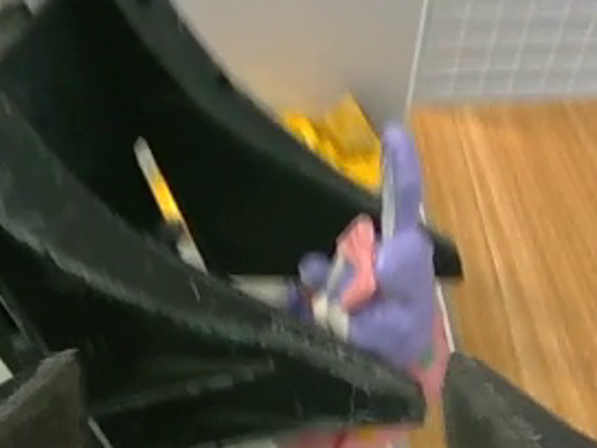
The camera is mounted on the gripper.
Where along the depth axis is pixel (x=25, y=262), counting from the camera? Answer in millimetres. 180 millimetres
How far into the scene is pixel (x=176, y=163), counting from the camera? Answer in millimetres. 241 millimetres
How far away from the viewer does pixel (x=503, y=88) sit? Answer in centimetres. 35.5 centimetres
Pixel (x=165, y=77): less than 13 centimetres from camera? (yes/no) No
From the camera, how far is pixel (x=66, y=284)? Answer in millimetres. 186 millimetres
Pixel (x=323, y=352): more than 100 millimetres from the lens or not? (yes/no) Yes
